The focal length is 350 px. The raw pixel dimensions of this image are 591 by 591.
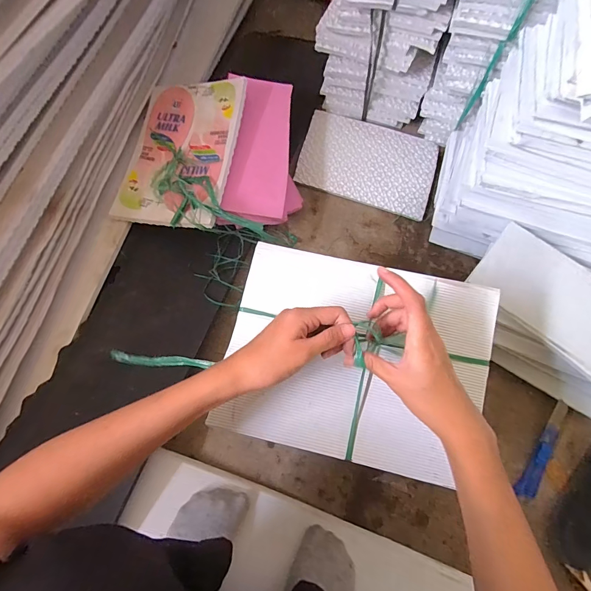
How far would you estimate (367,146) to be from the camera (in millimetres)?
721

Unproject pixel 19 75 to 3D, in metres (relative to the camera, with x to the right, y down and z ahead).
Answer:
(-0.395, -0.316, 0.502)

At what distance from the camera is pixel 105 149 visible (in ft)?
1.96

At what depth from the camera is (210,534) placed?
46.8 centimetres

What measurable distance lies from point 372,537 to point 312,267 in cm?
43.4

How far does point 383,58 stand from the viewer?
61.4 centimetres

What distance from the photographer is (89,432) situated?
271 millimetres

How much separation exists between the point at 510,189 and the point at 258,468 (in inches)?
22.38

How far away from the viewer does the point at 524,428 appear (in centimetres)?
58.2

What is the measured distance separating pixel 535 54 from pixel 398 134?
0.976 ft

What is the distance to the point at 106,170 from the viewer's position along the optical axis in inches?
23.80

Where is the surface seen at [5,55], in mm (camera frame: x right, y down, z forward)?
(-372, -307, 449)

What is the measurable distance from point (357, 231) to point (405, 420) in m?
0.41

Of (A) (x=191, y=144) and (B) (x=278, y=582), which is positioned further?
(A) (x=191, y=144)

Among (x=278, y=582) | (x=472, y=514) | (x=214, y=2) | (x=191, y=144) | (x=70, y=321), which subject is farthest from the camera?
(x=214, y=2)

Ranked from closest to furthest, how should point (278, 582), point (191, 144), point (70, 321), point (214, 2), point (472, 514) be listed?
point (472, 514) < point (278, 582) < point (70, 321) < point (191, 144) < point (214, 2)

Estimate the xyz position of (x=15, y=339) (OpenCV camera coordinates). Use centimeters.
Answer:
(-41.7, 6.6, 52.2)

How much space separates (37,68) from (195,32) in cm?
32.7

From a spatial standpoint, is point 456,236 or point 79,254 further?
point 456,236

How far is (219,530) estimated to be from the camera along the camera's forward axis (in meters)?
0.48

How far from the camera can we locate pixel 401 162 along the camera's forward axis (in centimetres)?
71.3

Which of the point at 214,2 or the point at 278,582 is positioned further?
the point at 214,2

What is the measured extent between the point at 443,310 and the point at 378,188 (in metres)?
0.39
